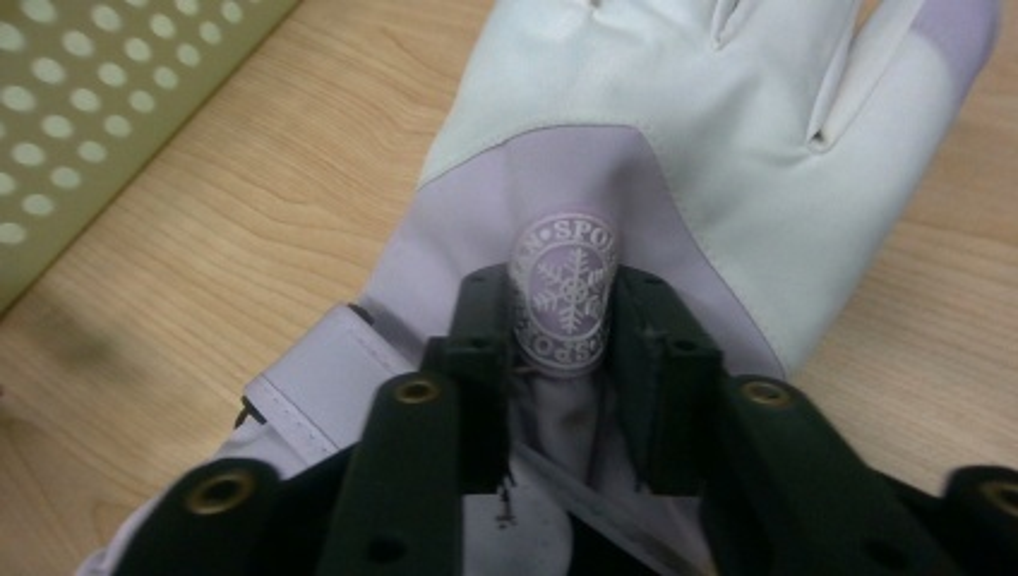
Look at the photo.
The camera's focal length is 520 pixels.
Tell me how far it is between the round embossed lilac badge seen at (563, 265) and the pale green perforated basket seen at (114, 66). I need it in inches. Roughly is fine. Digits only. 9
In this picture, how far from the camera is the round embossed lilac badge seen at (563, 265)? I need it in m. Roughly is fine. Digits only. 0.09
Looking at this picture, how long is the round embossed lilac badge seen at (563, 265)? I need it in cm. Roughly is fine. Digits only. 3
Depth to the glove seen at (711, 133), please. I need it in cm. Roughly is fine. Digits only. 10
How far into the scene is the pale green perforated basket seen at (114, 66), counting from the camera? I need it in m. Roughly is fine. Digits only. 0.21
